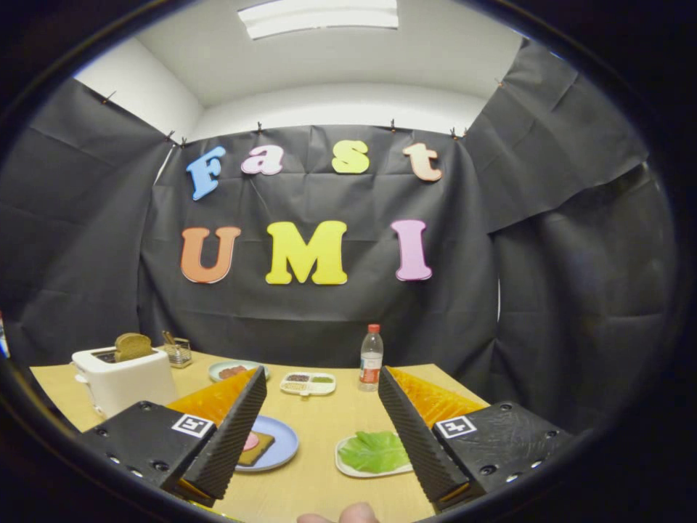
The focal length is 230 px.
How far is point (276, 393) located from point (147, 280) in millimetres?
942

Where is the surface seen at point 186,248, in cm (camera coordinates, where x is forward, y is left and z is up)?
(95.9, 80.3, 7.8)

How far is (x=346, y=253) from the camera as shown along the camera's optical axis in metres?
1.015

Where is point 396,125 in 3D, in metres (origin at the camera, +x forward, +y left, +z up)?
(1.127, -0.299, 0.916)

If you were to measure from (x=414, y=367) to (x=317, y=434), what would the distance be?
51.8 cm

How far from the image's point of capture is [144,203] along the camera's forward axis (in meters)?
0.860

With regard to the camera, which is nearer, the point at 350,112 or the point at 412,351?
the point at 412,351

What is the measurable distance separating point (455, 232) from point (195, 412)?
44.09 inches

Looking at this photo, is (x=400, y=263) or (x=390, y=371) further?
(x=400, y=263)

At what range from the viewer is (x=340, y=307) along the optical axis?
3.163 ft

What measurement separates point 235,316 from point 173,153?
4.067 feet

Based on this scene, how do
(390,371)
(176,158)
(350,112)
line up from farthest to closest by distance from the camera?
1. (350,112)
2. (176,158)
3. (390,371)

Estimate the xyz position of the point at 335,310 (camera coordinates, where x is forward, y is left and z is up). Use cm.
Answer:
(96.1, 5.2, -23.5)

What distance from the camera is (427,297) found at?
38.73 inches

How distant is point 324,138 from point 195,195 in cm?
78.9

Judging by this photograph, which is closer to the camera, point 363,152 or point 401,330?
point 401,330

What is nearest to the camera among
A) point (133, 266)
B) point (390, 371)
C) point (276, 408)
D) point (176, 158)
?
point (390, 371)

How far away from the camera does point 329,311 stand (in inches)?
37.79

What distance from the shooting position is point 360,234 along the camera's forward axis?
103.0cm

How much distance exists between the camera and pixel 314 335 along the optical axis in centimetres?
93.4

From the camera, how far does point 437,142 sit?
1.089 m

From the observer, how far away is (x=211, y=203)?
1.024 metres

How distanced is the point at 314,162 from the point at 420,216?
0.599 metres
